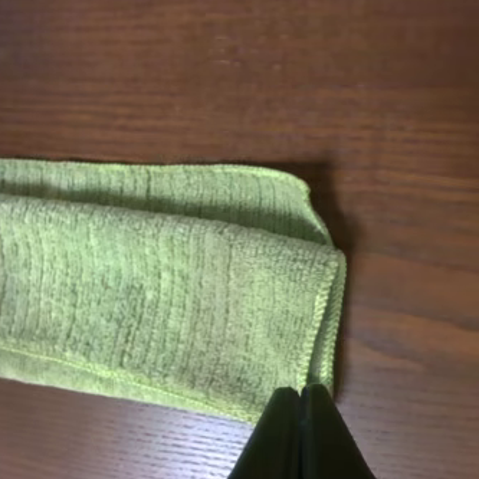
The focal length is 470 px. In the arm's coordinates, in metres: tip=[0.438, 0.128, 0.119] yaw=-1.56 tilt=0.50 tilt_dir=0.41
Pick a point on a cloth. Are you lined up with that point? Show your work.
Cloth: at (120, 281)
Going straight down, the gripper lands at: (350, 330)
Gap right in the image ~ -0.114 m
Gap up in the image ~ 0.022 m
Image right, in the arm's axes = (cos(yaw), sin(yaw)) = (cos(-1.56), sin(-1.56)) = (0.011, -1.000)
Image up, in the arm's axes = (-sin(yaw), cos(yaw)) = (1.000, 0.011)
Move = gap right * image right + gap up * image up = -0.114 * (0.011, -1.000) + 0.022 * (1.000, 0.011) = (0.021, 0.114) m
New position = tip + move = (0.438, 0.128) + (0.021, 0.114) = (0.459, 0.242) m
Distance to move = sqrt(0.021**2 + 0.114**2) = 0.116 m
Lined up (within 0.02 m)? 0.116 >= 0.02, so no
